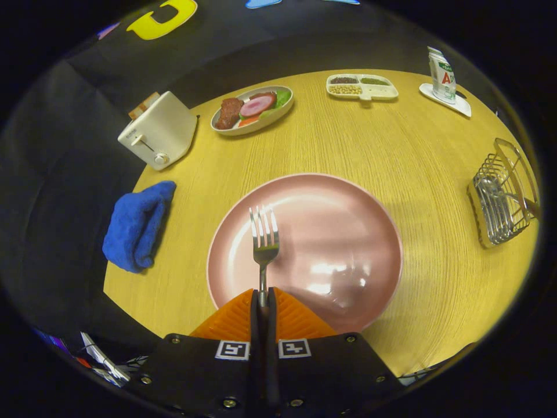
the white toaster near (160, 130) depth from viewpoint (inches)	12
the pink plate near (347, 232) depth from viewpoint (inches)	7
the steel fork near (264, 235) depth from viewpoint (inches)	7
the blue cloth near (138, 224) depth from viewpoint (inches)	10
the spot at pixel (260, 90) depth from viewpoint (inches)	16
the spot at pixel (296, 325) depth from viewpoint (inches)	3
